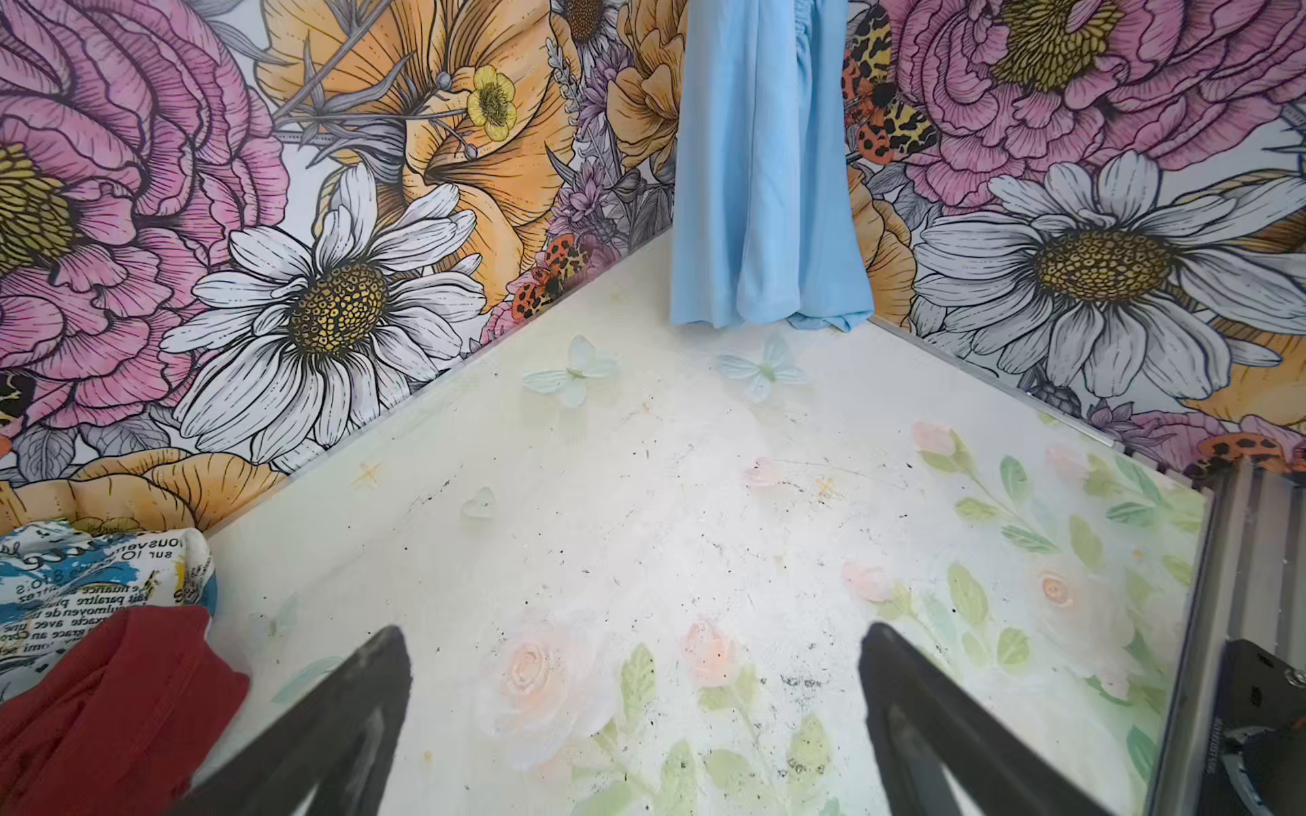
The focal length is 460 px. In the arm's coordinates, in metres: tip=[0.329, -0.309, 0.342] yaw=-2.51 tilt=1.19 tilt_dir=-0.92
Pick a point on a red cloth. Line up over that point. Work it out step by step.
Red cloth: pixel (111, 735)
Where the gripper would land: (650, 783)
Gap right in the picture ≈ -0.331 m
Gap up in the picture ≈ 0.019 m
Picture right, in the arm's axes = (cos(yaw), sin(yaw)) = (cos(-2.51), sin(-2.51)) = (-0.807, -0.590)
Picture up, in the arm's axes = (-sin(yaw), cos(yaw)) = (0.590, -0.807)
Move = gap right × picture right + gap up × picture up = -0.331 × (-0.807, -0.590) + 0.019 × (0.590, -0.807) = (0.278, 0.180) m
Target = tip + move = (0.329, -0.309) + (0.278, 0.180) = (0.607, -0.129) m
Length of the move = √(0.278² + 0.180²) = 0.331 m
Already lined up (within 0.02 m)? 0.331 ≥ 0.02, so no
